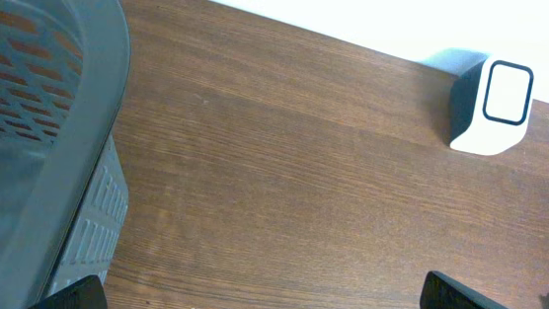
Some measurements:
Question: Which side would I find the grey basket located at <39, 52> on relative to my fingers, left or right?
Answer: Left

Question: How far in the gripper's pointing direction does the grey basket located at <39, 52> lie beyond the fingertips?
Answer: About 15.2 centimeters

